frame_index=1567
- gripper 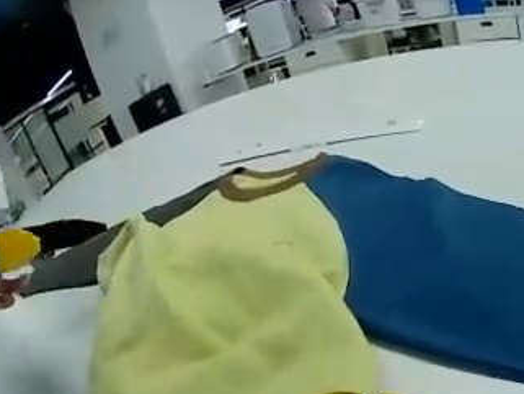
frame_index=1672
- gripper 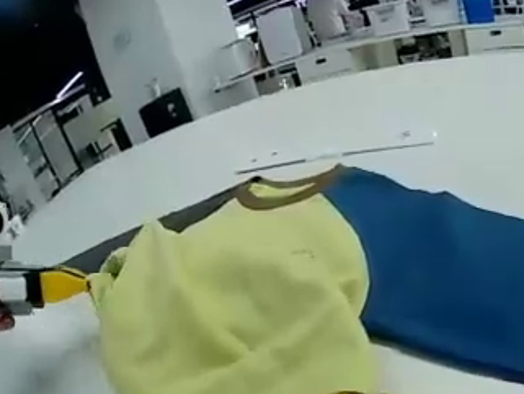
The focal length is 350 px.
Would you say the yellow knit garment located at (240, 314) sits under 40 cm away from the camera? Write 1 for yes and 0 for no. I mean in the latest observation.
1
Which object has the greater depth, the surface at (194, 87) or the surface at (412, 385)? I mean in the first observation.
The surface at (194, 87).
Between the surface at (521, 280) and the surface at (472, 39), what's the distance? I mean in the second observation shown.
218.2 cm.
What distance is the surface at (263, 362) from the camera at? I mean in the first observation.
15.7 cm.
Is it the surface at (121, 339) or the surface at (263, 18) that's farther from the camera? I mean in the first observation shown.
The surface at (263, 18).
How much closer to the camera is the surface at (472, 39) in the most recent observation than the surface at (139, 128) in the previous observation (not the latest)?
110.3 cm.
